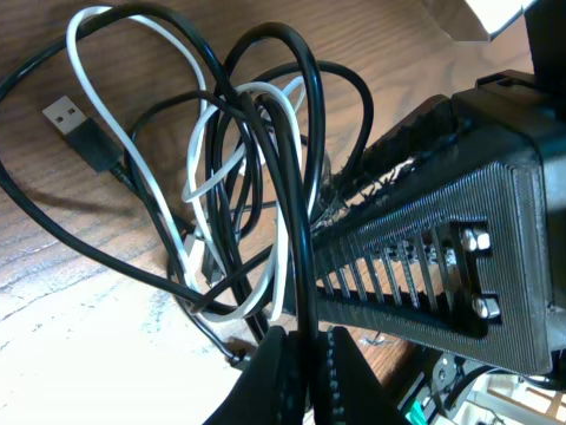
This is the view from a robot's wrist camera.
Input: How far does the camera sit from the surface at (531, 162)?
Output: 75 mm.
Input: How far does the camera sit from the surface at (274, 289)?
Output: 115 mm.
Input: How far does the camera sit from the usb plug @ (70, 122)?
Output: 176 mm.
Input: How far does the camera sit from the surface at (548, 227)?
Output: 79 mm.
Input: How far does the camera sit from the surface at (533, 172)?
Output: 75 mm.
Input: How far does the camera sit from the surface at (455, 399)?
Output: 325 mm.
